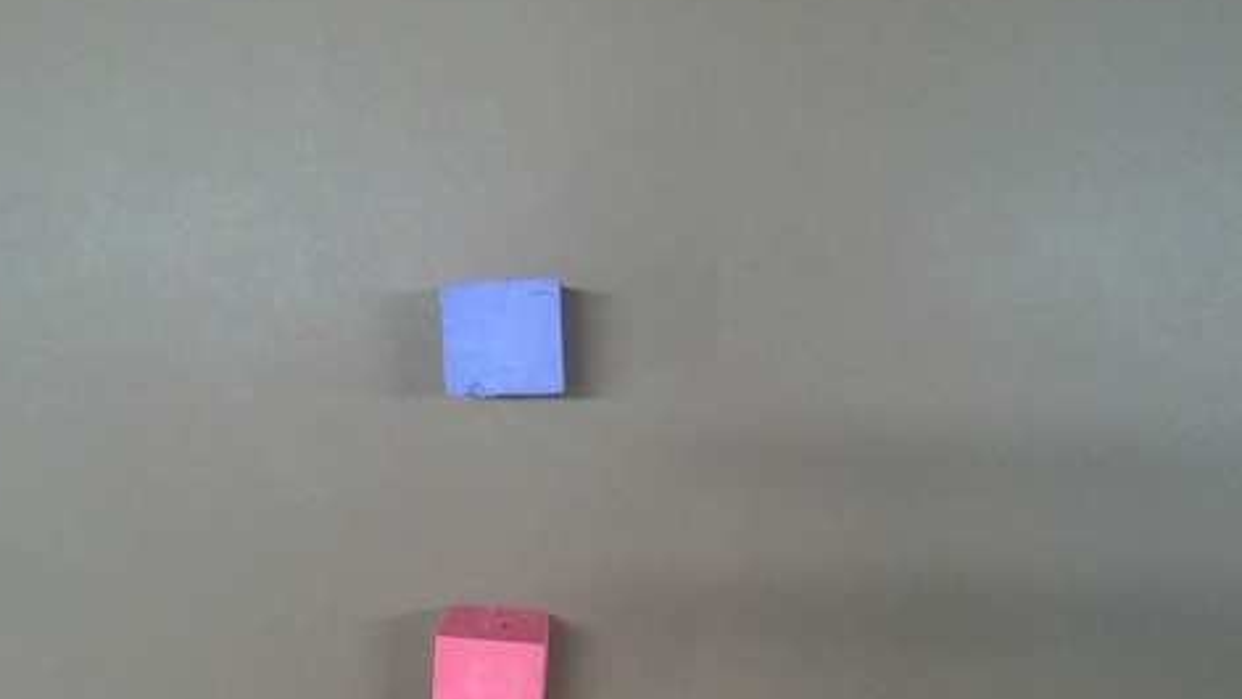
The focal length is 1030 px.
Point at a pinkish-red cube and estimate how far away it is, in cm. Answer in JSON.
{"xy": [491, 684], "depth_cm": 55.6}
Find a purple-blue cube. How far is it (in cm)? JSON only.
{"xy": [502, 338], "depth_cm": 53.0}
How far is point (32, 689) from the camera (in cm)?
62.8
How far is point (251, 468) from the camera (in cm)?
60.3
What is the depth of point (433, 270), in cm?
58.3
